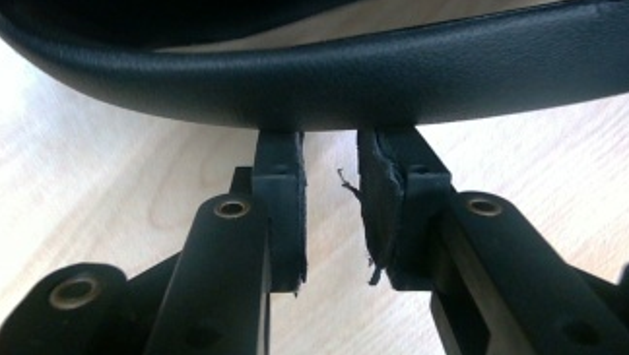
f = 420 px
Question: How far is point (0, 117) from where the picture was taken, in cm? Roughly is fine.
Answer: 13

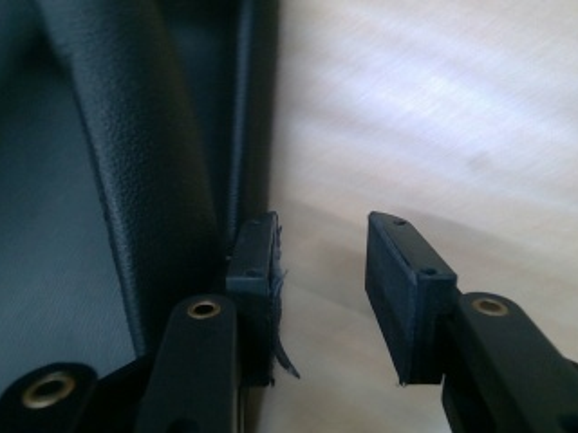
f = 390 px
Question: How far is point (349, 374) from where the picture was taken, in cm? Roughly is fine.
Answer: 14

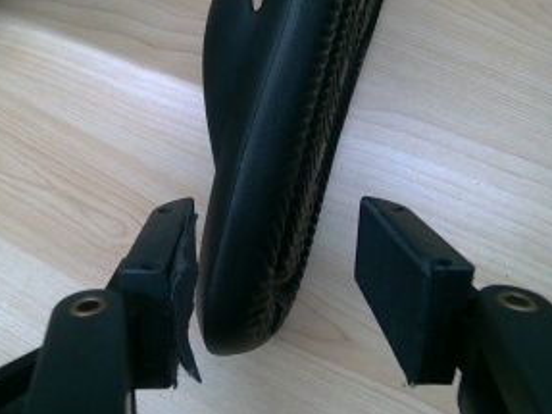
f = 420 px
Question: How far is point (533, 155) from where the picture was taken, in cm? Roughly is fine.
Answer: 24

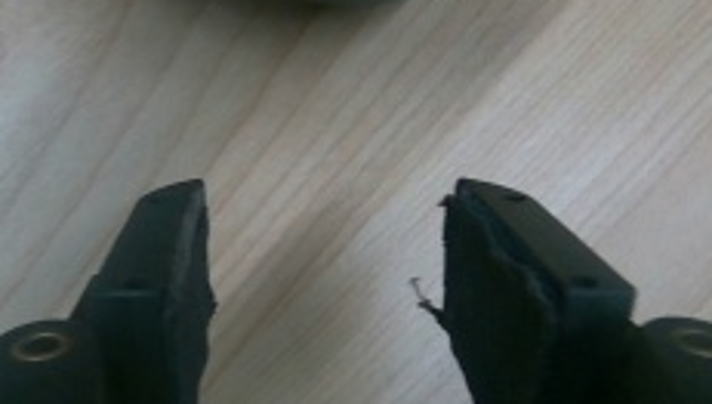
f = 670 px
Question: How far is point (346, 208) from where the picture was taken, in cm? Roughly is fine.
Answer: 14

